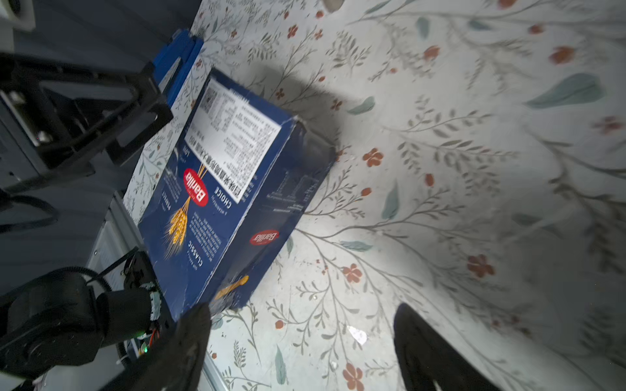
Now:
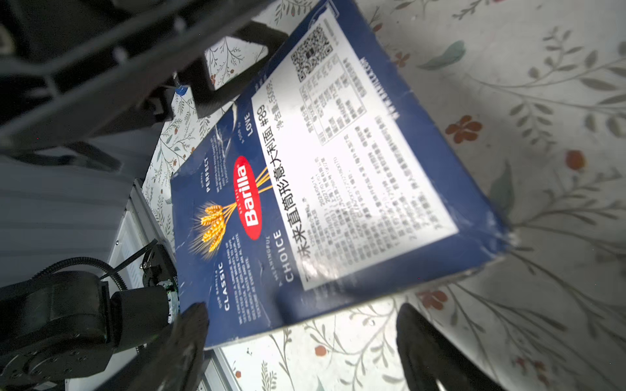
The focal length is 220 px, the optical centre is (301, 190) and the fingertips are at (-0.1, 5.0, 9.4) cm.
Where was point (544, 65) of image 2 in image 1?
[415, 118]
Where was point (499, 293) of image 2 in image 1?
[390, 267]
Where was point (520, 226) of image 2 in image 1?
[401, 222]
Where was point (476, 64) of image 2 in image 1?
[381, 114]
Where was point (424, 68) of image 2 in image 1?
[350, 113]
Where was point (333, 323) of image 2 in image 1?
[288, 302]
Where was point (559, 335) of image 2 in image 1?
[419, 289]
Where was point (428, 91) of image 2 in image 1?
[352, 129]
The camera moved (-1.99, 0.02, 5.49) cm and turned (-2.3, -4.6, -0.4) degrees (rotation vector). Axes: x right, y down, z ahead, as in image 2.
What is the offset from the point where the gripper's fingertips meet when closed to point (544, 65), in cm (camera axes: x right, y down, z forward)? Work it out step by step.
Same point in image 1: (415, 118)
Lens distortion: small
Corrected for the turn = (415, 118) rotated by (2.3, 4.6, 0.4) degrees = (441, 105)
Disparity in x = 441 − 544 = -103 px
Pixels from centre = 441 − 301 = 140 px
Depth = (focal length × move right − pixels from centre × move ahead) ÷ disparity = (220 × (-1.99) − 140 × 5.49) ÷ (-103) = (-437.8 − 768.6) ÷ (-103) = -1206.4 ÷ (-103) = 11.7 cm
Right of the camera ≈ 13.0 cm
Down from the camera ≈ -6.3 cm
Offset = (right, down, depth) − fingertips = (13.0, -6.3, 11.7) − (-0.1, 5.0, 9.4) = (13.1, -11.3, 2.3) cm
Is that point where the fingertips would close? no
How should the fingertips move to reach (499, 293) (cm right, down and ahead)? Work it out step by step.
Same point in image 1: (390, 267)
Lens distortion: small
Corrected for the turn = (390, 267) rotated by (2.3, 4.6, 0.4) degrees = (409, 261)
Disparity in x = 409 − 499 = -90 px
Pixels from centre = 409 − 301 = 108 px
Depth = (focal length × move right − pixels from centre × move ahead) ÷ disparity = (220 × (-1.99) − 108 × 5.49) ÷ (-90) = (-437.8 − 592.92) ÷ (-90) = -1030.72 ÷ (-90) = 11.5 cm
Right of the camera ≈ 10.4 cm
Down from the camera ≈ 5.0 cm
Offset = (right, down, depth) − fingertips = (10.4, 5.0, 11.5) − (-0.1, 5.0, 9.4) = (10.5, 0.0, 2.1) cm
Is that point where the fingertips would close? no
